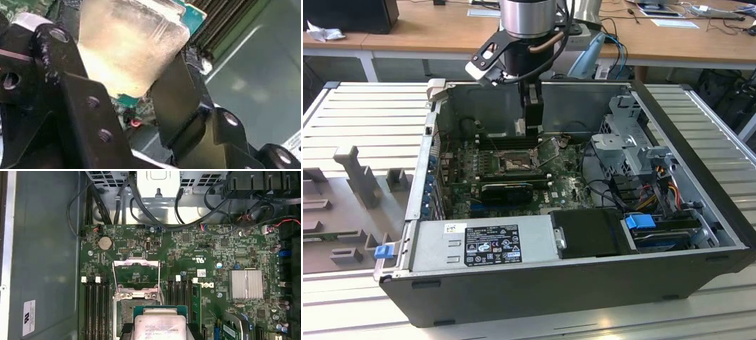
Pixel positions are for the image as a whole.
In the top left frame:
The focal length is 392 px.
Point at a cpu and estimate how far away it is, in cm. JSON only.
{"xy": [131, 35], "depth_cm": 14.4}
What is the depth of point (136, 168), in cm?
7.5
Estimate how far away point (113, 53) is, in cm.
14.8
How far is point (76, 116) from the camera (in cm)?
8.0
